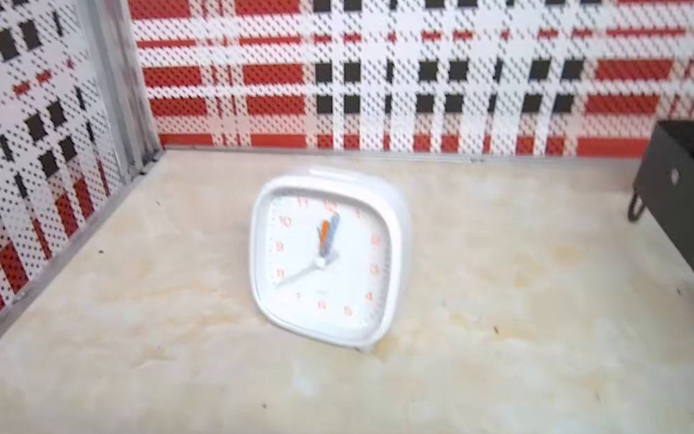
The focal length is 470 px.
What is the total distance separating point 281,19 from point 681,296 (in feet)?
1.308

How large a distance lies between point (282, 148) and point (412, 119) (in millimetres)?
153

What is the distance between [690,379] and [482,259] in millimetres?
130

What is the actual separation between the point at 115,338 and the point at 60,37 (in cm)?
30.0

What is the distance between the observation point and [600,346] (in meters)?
0.289

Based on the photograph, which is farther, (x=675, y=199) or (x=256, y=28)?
(x=256, y=28)

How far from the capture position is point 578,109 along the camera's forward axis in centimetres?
51.6

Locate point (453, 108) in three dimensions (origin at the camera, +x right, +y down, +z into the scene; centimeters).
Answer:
(11.2, -11.0, 52.3)

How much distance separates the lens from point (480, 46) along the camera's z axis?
48.6 centimetres

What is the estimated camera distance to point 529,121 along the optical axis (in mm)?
525

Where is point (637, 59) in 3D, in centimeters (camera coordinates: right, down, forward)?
(27.8, -14.2, 48.6)

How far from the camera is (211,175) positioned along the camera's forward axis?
0.453m

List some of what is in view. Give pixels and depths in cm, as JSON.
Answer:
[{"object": "white square clock", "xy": [328, 263], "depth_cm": 26.7}]

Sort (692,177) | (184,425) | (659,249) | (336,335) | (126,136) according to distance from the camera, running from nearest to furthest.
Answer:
(184,425) → (336,335) → (692,177) → (659,249) → (126,136)

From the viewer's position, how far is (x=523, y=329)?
0.299 metres

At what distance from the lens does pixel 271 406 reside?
0.819 feet

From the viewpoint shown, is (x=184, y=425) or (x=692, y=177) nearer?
(x=184, y=425)

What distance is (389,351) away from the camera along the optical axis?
0.926 ft
